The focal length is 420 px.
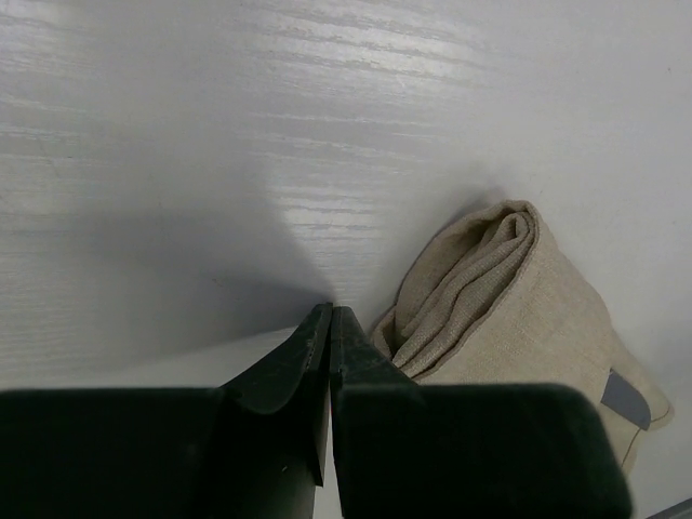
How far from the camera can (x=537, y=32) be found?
0.132 meters

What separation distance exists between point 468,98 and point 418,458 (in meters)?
0.127

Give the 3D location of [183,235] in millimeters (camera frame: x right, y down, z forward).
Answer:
(-47, -9, 119)

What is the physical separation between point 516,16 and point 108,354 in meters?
0.161

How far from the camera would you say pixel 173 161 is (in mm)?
109

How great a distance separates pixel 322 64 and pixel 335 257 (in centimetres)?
6.0

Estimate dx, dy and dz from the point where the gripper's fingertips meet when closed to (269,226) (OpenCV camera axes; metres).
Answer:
(-0.018, -0.028, -0.021)

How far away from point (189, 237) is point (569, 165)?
14.3 centimetres

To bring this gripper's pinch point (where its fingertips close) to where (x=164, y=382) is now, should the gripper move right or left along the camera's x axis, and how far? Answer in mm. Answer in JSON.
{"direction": "left", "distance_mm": 56}

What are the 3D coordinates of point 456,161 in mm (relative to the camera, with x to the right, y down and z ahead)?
(37, -35, 144)

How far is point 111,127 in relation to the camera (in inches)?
3.95

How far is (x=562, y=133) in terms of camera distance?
156mm

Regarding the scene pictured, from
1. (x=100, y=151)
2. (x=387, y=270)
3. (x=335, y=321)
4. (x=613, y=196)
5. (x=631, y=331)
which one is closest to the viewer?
(x=100, y=151)

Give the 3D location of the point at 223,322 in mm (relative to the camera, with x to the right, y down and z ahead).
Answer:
(-41, 19, 138)

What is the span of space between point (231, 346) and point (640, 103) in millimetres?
180

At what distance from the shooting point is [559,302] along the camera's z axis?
0.520 ft

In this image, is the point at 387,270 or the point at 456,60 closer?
the point at 456,60

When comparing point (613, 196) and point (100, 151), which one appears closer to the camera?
point (100, 151)

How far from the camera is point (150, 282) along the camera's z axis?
122mm

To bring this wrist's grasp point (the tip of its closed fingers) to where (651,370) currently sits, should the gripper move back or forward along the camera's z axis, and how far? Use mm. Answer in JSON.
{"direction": "forward", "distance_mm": 140}

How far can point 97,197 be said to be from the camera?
10.6 centimetres

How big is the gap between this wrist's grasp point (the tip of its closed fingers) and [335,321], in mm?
28

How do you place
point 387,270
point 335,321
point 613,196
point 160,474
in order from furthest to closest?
point 613,196 → point 387,270 → point 335,321 → point 160,474

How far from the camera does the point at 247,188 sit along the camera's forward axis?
0.394ft

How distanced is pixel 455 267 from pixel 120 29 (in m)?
0.118

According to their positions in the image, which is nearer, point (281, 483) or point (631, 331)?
point (281, 483)

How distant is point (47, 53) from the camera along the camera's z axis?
0.089m
